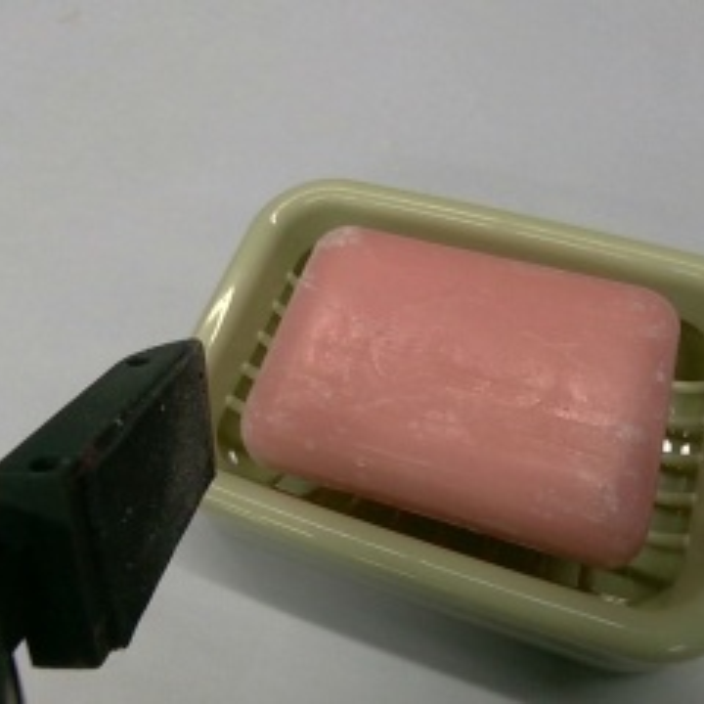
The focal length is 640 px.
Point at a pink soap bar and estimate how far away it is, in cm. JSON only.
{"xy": [459, 394], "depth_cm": 11.7}
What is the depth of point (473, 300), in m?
0.12
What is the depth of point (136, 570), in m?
0.07
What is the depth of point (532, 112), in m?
0.20
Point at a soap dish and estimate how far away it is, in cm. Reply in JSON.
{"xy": [638, 617], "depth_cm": 10.9}
